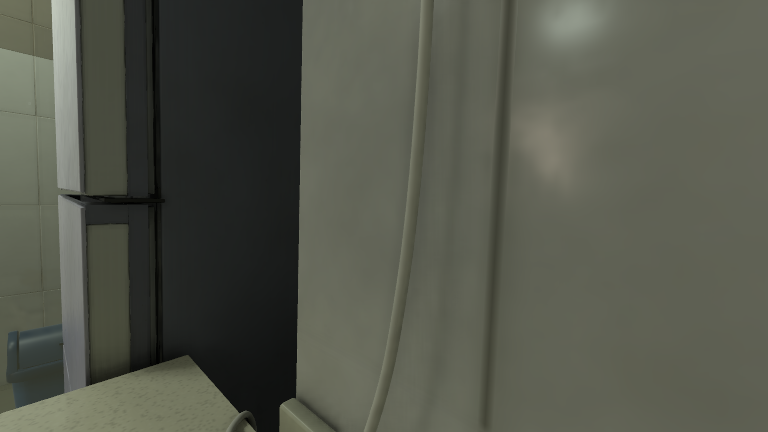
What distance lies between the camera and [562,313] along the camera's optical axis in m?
0.13

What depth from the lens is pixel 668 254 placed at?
10.8 centimetres

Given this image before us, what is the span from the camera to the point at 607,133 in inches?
4.67

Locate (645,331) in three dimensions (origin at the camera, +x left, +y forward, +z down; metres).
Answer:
(-0.095, 0.113, 0.042)

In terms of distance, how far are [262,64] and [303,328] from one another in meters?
0.41

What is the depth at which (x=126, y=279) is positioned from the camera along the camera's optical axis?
14.68 inches

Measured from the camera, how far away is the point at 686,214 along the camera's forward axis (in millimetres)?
105

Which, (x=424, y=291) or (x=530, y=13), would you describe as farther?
(x=424, y=291)

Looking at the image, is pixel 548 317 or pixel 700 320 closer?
pixel 700 320

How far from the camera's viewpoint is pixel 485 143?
15.1 cm

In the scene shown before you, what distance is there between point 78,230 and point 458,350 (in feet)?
1.47

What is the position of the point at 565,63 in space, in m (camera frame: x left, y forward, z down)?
(-0.074, 0.127, -0.063)

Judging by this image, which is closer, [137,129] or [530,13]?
[530,13]

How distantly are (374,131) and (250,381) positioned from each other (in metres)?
0.48

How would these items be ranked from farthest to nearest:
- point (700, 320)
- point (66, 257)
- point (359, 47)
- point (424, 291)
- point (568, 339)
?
point (66, 257), point (359, 47), point (424, 291), point (568, 339), point (700, 320)

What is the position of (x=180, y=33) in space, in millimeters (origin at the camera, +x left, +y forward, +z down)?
(259, 396, -233)

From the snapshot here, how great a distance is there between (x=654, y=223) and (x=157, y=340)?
0.52 m

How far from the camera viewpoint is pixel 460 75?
159 millimetres

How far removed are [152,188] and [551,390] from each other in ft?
1.49

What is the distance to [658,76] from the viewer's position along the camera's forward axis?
0.356 feet

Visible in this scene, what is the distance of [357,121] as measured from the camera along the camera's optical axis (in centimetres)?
21.0

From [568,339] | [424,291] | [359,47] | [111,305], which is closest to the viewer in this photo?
[568,339]

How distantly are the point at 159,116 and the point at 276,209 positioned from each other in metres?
0.20
